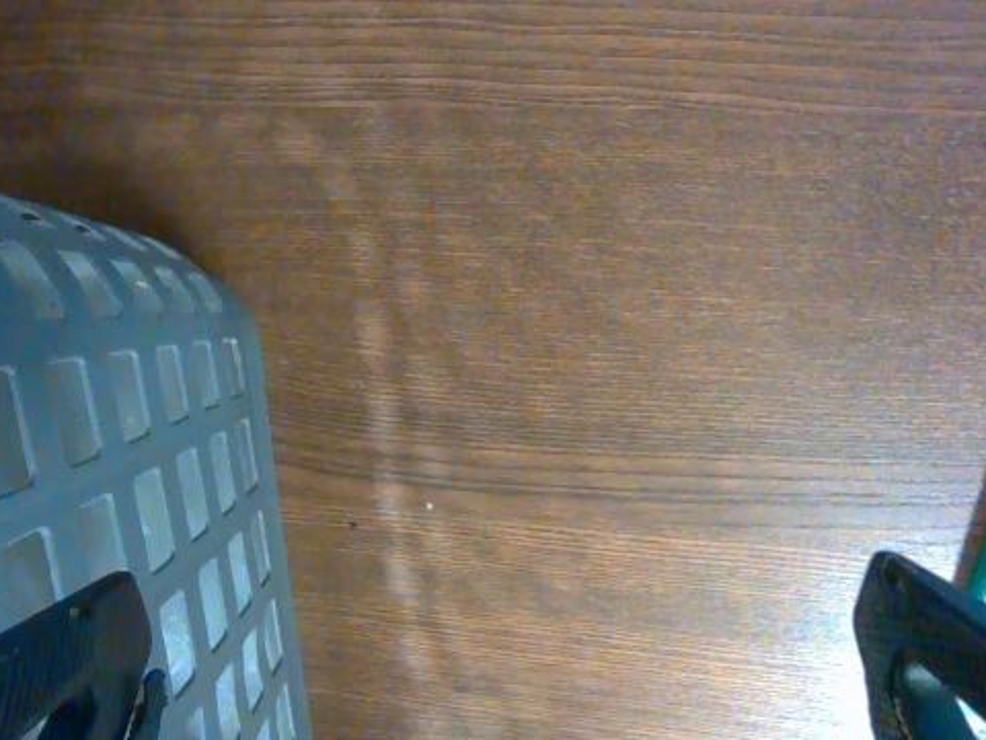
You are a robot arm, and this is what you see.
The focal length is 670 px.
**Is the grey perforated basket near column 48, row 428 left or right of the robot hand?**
left

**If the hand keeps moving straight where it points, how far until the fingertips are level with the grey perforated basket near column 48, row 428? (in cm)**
5.9

